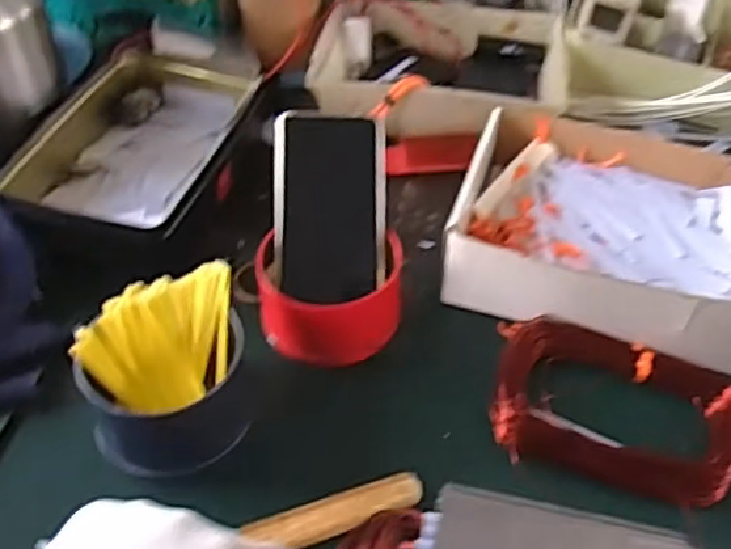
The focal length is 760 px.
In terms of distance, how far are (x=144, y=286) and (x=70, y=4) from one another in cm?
46.7

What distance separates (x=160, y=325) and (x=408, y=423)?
0.651ft

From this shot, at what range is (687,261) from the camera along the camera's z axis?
58.2 cm

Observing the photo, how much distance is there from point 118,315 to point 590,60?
529mm

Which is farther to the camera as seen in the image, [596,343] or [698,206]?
[698,206]

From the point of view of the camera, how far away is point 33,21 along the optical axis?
2.119ft

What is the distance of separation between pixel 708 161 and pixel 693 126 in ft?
0.547

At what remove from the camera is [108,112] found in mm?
719

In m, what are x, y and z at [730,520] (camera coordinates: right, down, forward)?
(0.243, 0.164, 0.492)

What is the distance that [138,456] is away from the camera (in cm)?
50.5

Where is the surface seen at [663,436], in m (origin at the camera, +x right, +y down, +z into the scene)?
(0.208, 0.113, 0.518)

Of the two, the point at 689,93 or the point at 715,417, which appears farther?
the point at 689,93

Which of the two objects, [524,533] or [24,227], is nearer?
[524,533]

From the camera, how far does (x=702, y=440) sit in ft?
1.687

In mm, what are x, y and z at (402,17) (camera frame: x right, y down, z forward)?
(41, -278, 820)

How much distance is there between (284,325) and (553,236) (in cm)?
22.2

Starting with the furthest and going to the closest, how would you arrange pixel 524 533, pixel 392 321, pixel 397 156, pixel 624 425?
pixel 397 156 → pixel 392 321 → pixel 624 425 → pixel 524 533

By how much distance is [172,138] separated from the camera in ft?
2.380

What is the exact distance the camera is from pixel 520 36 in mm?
804

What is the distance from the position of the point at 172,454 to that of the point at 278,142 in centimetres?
23.1

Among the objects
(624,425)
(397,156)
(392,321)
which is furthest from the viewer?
(397,156)

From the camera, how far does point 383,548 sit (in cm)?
28.9

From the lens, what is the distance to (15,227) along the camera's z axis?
0.584 meters
